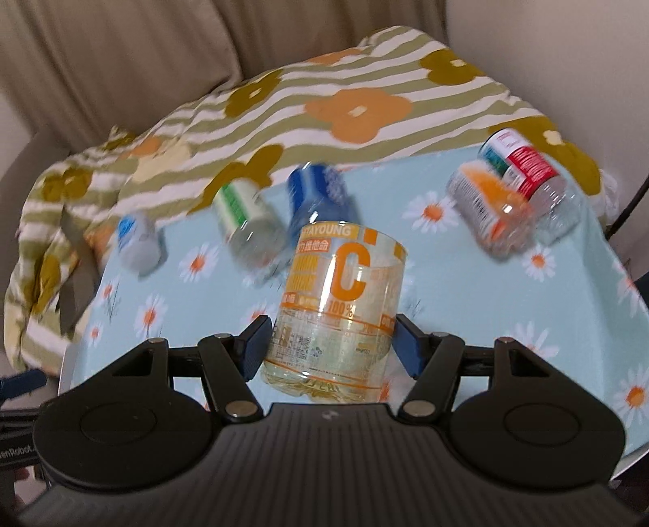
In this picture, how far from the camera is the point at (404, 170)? Roughly 364 millimeters from the viewpoint.
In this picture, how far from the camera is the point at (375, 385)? Roughly 117 millimeters from the viewpoint.
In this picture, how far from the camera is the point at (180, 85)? Roughly 1140 millimeters from the viewpoint.
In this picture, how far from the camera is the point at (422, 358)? Roughly 97 millimeters from the viewpoint.
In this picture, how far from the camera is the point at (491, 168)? Roughly 264 millimeters from the viewpoint.
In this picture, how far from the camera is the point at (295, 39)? Roughly 1138 millimeters from the viewpoint.
